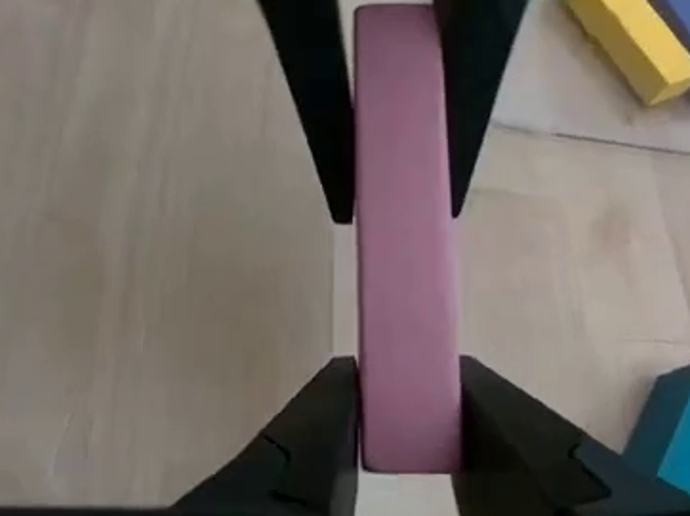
Q1. A hand sweeping in sideways from the right side of the frame would come level with which one first, the pink bar or the yellow block at (x=610, y=8)?
A1. The yellow block.

Q2. Suppose a bug flipped the camera feed horizontally. Would the pink bar then show up to the right or left of the yellow block at (x=610, y=8)?
A2. Right.

Q3. To bring the camera into contact with one of the yellow block at (x=610, y=8) or the pink bar, which needs more travel?
A3. The yellow block.

Q4. If you crop this photo a little at a time from the top edge, which of the pink bar or the yellow block at (x=610, y=8) gets cut off first?
A4. The yellow block.

